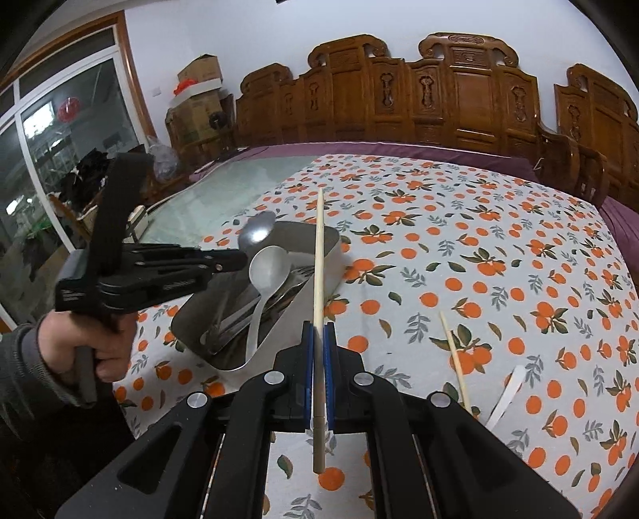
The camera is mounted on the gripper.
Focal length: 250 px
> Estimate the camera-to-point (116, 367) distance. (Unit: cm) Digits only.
14.5
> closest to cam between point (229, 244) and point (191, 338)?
point (191, 338)
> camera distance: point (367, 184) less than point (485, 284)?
no
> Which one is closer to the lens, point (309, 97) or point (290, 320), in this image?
point (290, 320)
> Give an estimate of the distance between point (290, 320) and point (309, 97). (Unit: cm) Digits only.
156.9
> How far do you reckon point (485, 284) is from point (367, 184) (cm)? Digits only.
34.3
